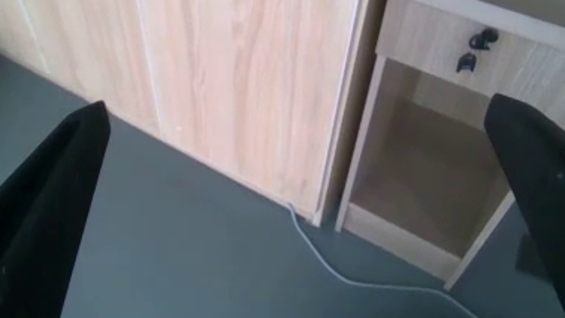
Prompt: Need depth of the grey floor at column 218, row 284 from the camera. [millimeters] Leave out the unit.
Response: 957

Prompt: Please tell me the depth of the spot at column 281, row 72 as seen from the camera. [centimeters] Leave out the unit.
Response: 77.8

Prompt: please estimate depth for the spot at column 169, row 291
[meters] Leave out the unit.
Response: 0.938

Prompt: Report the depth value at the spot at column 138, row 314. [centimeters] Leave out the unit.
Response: 90.7

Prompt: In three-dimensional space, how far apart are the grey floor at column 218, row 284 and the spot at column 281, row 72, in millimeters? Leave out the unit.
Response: 435

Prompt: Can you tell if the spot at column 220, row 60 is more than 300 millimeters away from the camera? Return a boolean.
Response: True

